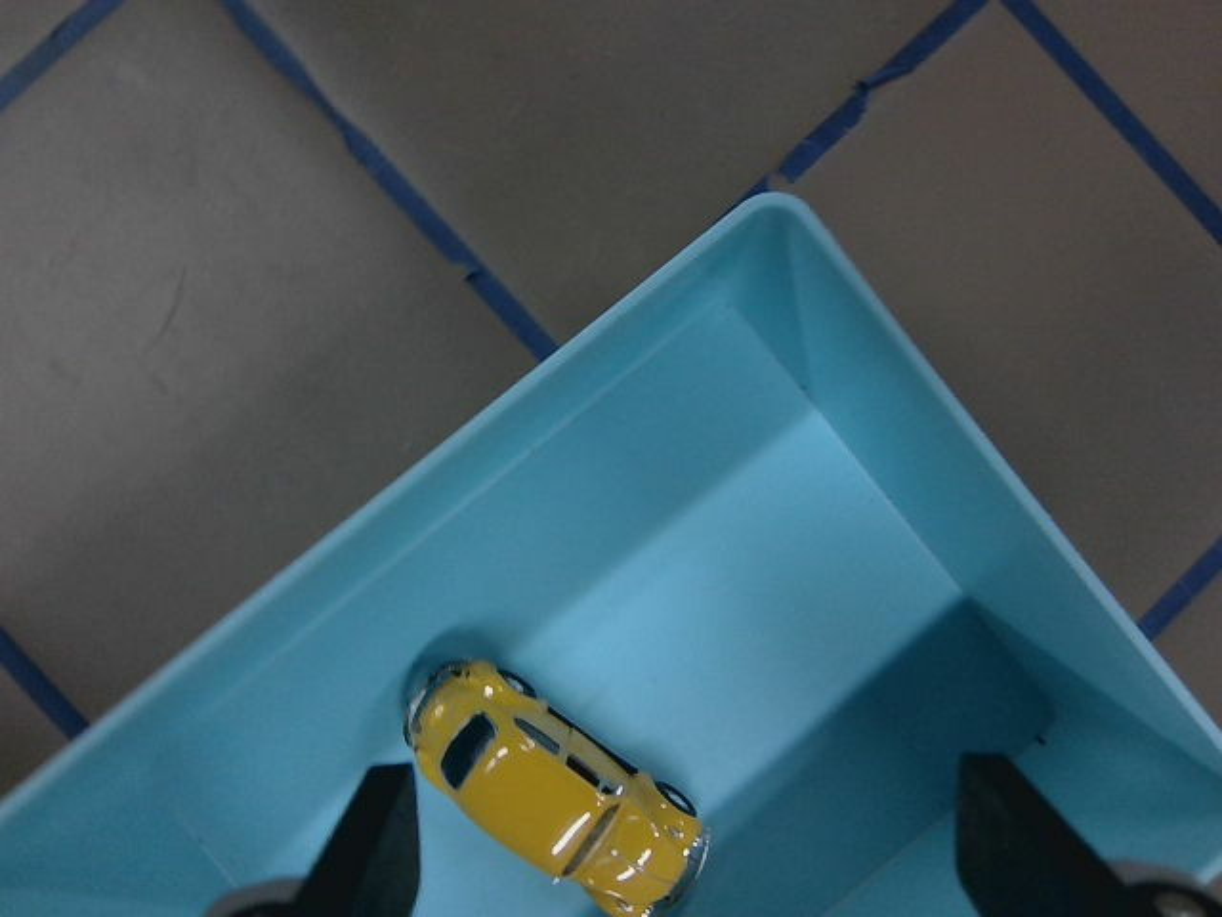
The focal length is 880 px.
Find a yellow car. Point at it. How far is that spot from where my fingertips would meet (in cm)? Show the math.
Where the fingertips would meet: at (681, 784), depth ~ 16.0 cm
Yellow car: at (558, 797), depth ~ 31.6 cm
Forward = object depth - fingertip depth = 31.6 - 16.0 = 15.6 cm
Right of the fingertips ~ -3.4 cm
Down from the fingertips ~ 6.3 cm
Distance = sqrt(forward**2 + right**2 + down**2) = sqrt(15.6**2 + (-3.4)**2 + 6.3**2) = 17.2 cm
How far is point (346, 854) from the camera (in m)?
0.117
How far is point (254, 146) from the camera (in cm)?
36.0
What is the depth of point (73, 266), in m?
0.358
